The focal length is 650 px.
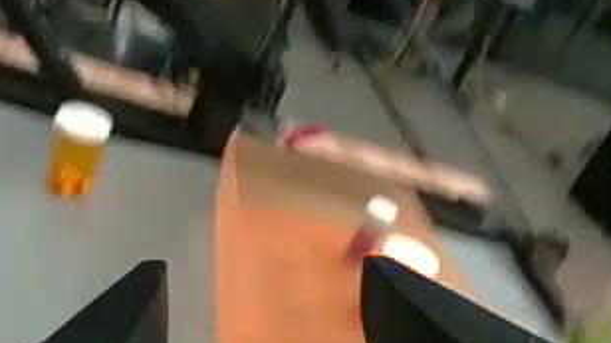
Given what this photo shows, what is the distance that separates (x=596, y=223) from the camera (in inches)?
135.90

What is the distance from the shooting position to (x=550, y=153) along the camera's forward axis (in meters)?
4.201

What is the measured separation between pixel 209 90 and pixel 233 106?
2.9 centimetres

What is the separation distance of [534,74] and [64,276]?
16.275ft

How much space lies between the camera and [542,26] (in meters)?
4.843

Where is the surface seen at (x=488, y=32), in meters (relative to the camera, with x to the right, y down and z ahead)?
(1.197, -0.923, 4.514)

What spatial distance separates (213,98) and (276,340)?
12.61 inches

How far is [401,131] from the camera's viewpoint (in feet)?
11.292

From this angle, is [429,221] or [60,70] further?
[429,221]

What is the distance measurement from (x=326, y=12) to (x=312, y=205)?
382 mm

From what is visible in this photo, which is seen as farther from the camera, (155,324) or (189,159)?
(189,159)

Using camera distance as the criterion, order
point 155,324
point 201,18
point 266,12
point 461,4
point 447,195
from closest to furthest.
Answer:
1. point 155,324
2. point 201,18
3. point 266,12
4. point 447,195
5. point 461,4

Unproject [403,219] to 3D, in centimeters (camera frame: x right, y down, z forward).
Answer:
(8.6, 4.3, 60.6)

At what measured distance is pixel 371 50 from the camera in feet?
14.945

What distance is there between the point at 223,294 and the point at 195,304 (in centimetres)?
2.6

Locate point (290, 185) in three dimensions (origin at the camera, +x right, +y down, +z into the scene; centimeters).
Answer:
(-1.7, 1.4, 65.8)

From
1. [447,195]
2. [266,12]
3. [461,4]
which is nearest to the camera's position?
[266,12]

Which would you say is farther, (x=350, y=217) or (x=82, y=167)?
(x=350, y=217)

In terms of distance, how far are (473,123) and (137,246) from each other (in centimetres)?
390.9

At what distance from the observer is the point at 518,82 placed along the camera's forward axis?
5030 mm

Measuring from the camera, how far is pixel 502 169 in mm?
3652

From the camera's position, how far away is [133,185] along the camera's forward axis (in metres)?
0.573

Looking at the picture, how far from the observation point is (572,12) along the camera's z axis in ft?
15.745
